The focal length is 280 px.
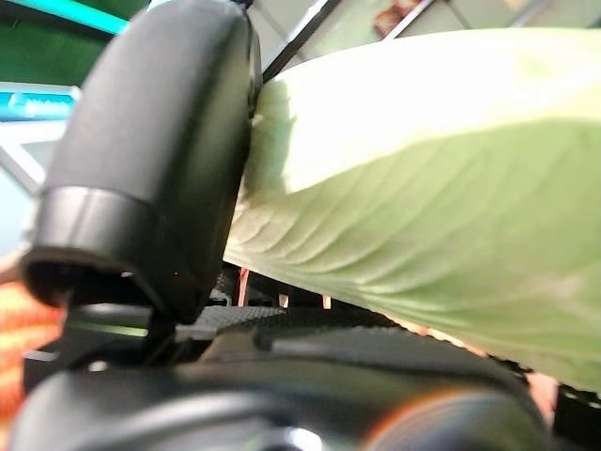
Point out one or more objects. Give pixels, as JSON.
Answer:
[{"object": "cabbage", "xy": [422, 216]}]

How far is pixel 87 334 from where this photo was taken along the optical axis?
0.161ft
